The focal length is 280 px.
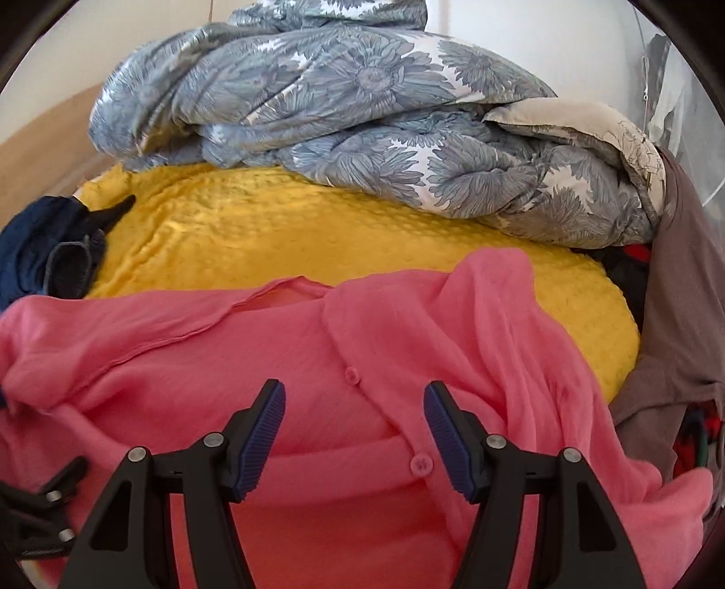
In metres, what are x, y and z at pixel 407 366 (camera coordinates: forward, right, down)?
(0.164, 0.031, 0.034)

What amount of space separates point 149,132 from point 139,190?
0.18m

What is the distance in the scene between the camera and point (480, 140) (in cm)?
30.1

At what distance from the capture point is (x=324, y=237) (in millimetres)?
285

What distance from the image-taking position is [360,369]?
166 millimetres

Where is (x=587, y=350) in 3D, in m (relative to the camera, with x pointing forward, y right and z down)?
(0.201, 0.225, 0.039)

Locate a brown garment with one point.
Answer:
[684, 317]

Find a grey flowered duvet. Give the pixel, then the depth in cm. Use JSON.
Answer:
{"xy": [363, 118], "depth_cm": 28.0}

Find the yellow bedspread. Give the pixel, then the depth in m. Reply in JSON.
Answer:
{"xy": [272, 240], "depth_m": 0.281}

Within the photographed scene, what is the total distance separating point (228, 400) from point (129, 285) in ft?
0.65

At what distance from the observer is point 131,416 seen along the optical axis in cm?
12.8

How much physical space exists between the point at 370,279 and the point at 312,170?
0.22 meters

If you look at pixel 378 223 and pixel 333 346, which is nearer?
pixel 333 346

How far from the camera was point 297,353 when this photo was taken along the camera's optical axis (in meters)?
0.18

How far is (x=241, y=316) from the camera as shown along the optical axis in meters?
0.20

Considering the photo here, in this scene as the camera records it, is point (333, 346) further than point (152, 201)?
No

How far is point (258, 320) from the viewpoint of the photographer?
0.20m

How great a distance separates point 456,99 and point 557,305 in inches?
10.68

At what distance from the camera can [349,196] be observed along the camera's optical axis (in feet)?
1.12

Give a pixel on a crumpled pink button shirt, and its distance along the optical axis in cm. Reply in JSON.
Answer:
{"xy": [272, 363], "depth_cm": 17.1}
